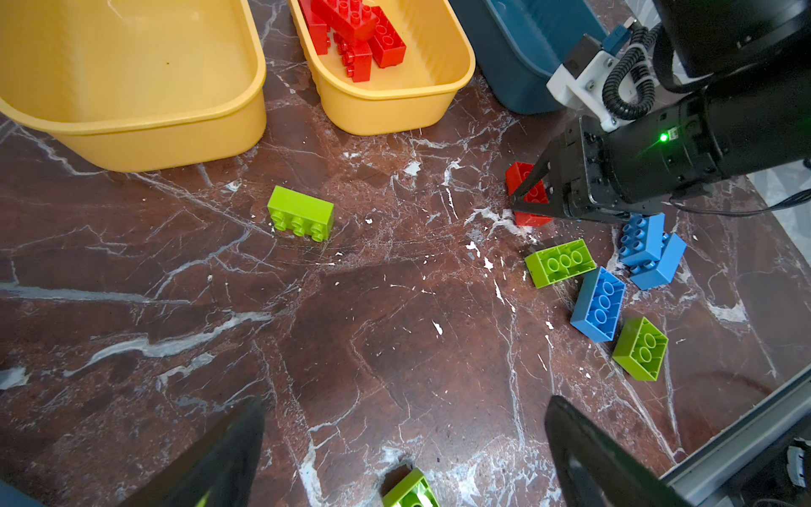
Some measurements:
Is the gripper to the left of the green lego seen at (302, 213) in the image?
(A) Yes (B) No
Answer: B
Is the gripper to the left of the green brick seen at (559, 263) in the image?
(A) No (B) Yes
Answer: B
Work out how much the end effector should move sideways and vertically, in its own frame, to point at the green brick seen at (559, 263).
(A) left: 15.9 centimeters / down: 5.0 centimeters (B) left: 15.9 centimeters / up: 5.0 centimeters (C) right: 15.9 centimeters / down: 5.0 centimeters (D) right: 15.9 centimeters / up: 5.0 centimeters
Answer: C
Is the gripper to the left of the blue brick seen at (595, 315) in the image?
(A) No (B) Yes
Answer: B
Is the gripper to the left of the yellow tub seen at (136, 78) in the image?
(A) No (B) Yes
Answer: A
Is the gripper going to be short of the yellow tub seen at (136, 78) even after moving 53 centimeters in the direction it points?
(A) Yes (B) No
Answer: B
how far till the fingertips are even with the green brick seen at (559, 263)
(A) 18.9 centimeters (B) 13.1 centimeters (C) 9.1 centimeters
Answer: A
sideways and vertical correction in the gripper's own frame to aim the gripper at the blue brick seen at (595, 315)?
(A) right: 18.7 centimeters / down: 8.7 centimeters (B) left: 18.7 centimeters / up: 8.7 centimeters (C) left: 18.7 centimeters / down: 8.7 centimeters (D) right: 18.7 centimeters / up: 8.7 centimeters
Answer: A
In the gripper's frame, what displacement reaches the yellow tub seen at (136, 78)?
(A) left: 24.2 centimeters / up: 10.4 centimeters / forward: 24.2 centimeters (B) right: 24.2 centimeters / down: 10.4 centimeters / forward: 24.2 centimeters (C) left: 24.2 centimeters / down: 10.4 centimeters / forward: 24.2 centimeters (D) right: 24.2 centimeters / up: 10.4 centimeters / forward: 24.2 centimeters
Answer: A
